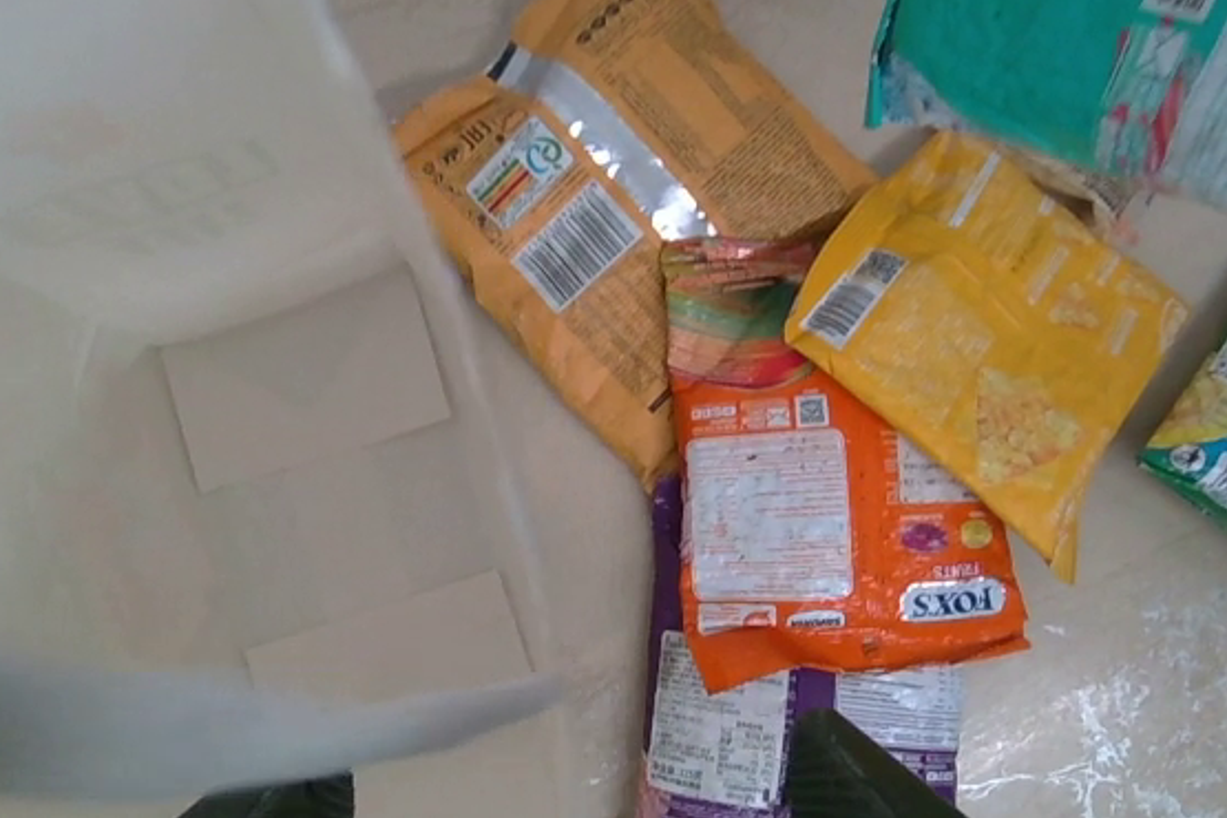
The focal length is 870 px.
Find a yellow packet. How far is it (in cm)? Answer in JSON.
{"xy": [973, 315], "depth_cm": 32.0}
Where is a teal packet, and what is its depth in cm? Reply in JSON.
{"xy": [1102, 49], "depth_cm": 17.8}
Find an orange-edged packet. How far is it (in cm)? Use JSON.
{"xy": [836, 553], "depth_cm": 31.6}
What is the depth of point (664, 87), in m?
0.320
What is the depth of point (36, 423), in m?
0.343
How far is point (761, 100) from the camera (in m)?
0.326
